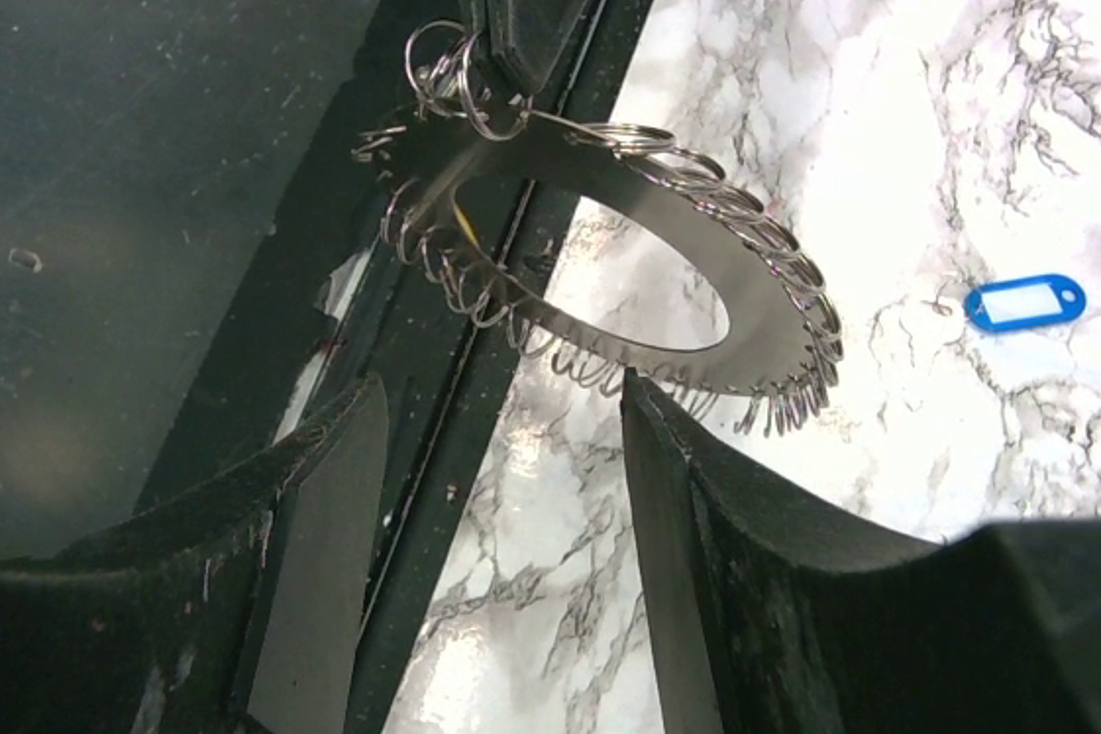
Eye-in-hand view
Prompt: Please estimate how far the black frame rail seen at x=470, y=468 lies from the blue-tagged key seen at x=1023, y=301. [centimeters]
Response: Approximately 25.1 centimeters.

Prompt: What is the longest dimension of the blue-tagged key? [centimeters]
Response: Approximately 5.0 centimeters.

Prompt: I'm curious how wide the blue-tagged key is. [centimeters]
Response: Approximately 2.2 centimeters.

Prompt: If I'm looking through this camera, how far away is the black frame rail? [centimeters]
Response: Approximately 34.5 centimeters.

